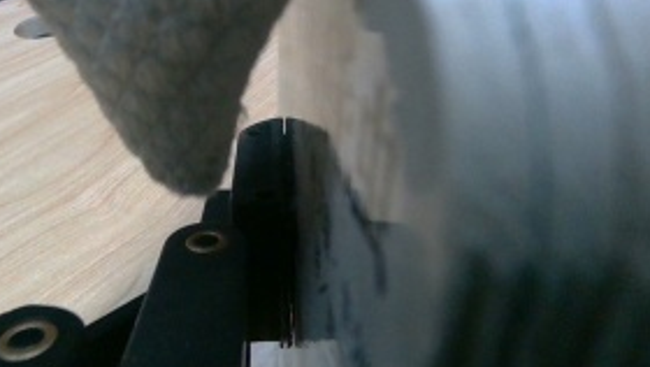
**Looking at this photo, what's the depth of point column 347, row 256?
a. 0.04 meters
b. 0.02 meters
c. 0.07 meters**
c

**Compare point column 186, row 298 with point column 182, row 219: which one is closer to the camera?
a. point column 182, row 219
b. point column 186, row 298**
b

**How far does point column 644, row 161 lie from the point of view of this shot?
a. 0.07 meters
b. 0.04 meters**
b

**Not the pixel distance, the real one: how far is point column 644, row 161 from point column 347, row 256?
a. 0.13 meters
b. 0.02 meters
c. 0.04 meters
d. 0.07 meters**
c

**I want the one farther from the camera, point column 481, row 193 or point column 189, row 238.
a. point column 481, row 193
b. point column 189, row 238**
b

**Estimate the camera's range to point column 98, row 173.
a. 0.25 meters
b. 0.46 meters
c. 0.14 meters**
a

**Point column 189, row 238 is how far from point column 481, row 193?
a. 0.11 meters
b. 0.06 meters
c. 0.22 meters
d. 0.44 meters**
b

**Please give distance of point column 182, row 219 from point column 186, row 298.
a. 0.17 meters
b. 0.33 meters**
a

